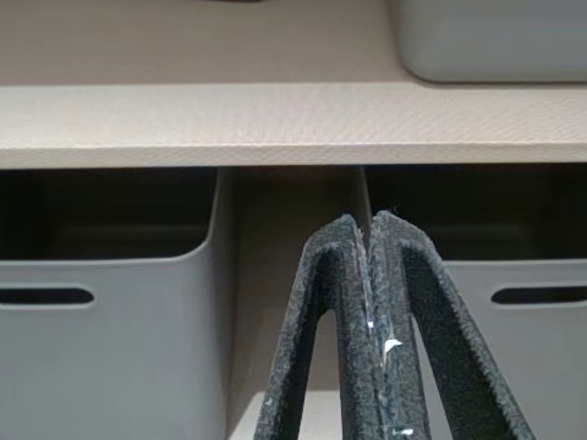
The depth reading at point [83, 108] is fifty-one centimetres.
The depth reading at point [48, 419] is seventy-one centimetres.
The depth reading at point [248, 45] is fifty-six centimetres.
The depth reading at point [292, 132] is forty-nine centimetres.
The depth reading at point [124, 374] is sixty-six centimetres.
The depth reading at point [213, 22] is fifty-eight centimetres.
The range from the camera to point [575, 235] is eighty-one centimetres.
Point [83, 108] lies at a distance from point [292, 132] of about thirteen centimetres.
